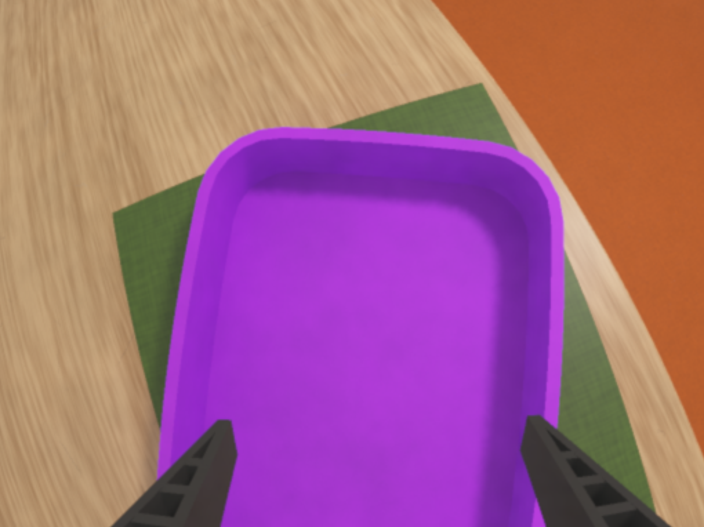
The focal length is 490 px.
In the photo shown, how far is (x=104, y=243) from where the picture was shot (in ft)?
0.937

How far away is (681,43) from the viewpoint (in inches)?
42.52

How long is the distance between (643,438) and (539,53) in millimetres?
1111

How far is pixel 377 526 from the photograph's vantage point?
0.228m

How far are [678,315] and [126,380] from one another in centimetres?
106.5

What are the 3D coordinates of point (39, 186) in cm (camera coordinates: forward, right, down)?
(30.3, -22.9, -5.8)

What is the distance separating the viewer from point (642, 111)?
102.9 centimetres

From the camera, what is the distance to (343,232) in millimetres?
270

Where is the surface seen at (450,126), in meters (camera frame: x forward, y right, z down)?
(0.285, 0.060, -0.085)

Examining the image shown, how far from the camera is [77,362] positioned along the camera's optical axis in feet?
0.876

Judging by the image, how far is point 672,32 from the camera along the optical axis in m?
1.091

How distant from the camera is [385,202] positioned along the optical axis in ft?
0.894

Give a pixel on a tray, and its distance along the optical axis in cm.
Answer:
(370,386), 24.7 cm

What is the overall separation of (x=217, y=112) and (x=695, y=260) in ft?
3.541
